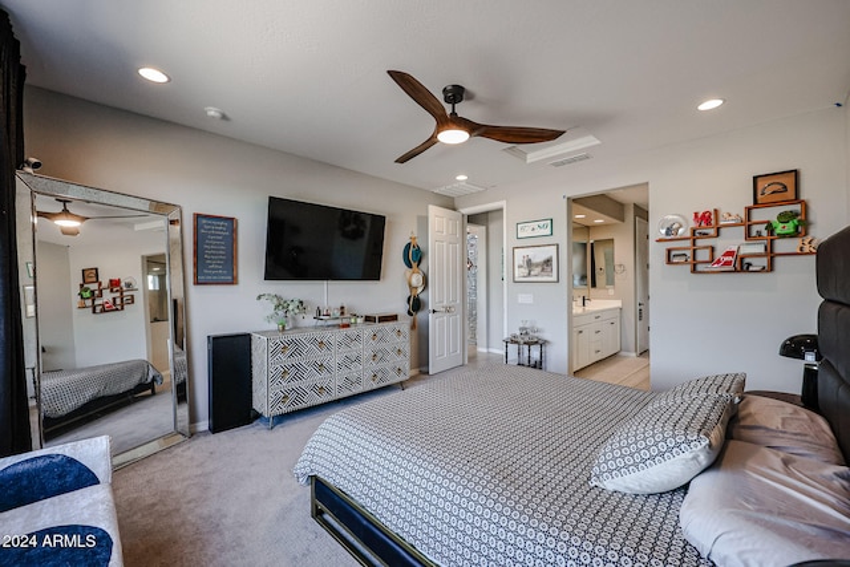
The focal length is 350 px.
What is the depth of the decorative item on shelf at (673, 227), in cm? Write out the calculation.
Opposite edges: (658, 227), (688, 227)
Physical span ≈ 28.0 cm
Span in the image = 688 − 658 = 30 px
Distance = focal length × physical span ÷ span in the image = 350 × 28.0 ÷ 30 = 326.7 cm
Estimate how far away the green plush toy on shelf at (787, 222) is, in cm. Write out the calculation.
Opposite edges: (765, 224), (805, 224)
Physical span ≈ 31.0 cm
Span in the image = 805 − 765 = 40 px
Distance = focal length × physical span ÷ span in the image = 350 × 31.0 ÷ 40 = 271.2 cm
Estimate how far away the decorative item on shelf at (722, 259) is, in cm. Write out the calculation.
Opposite edges: (709, 266), (735, 266)
Physical span ≈ 22.5 cm
Span in the image = 735 − 709 = 26 px
Distance = focal length × physical span ÷ span in the image = 350 × 22.5 ÷ 26 = 302.9 cm
